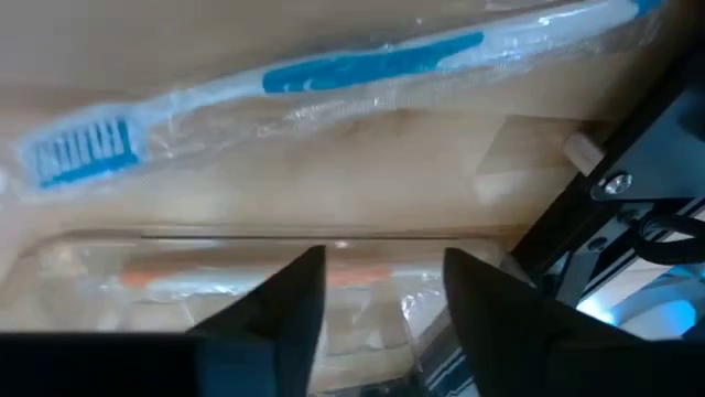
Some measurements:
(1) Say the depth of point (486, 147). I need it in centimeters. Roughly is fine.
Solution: 14 centimeters
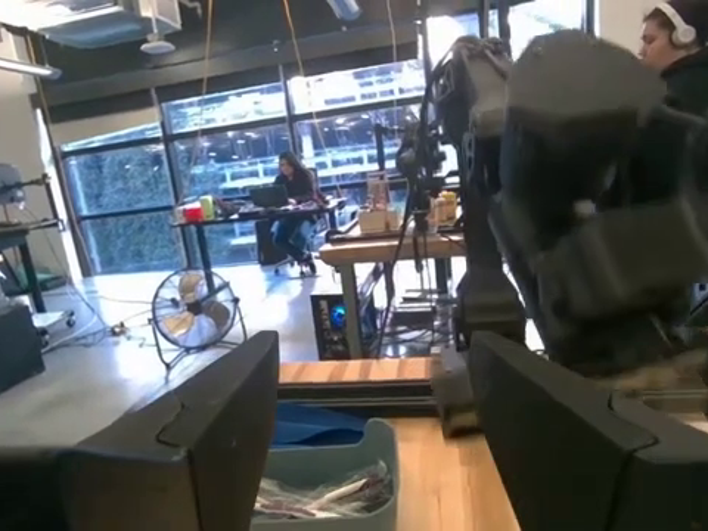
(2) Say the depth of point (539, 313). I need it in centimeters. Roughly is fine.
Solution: 24 centimeters
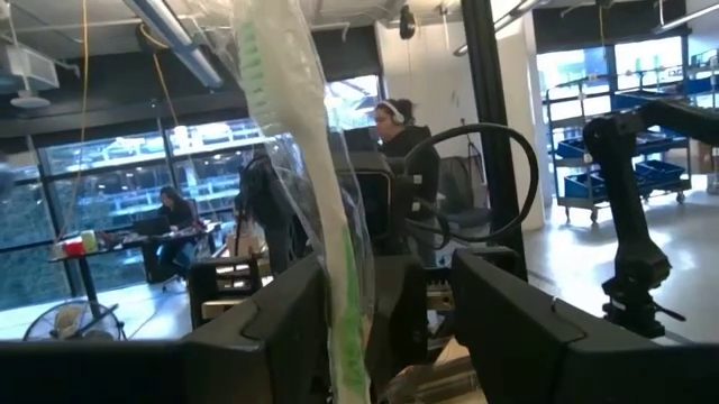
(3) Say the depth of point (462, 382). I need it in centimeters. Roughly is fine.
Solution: 60 centimeters
